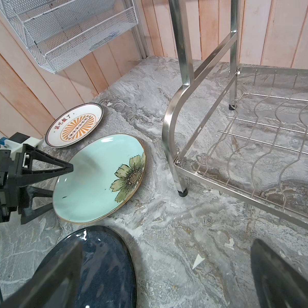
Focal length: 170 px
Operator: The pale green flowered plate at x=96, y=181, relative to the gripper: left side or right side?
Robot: Left
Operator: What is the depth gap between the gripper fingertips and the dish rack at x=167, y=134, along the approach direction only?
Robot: 0.136 m
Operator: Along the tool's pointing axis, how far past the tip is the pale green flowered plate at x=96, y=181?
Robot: 0.234 m
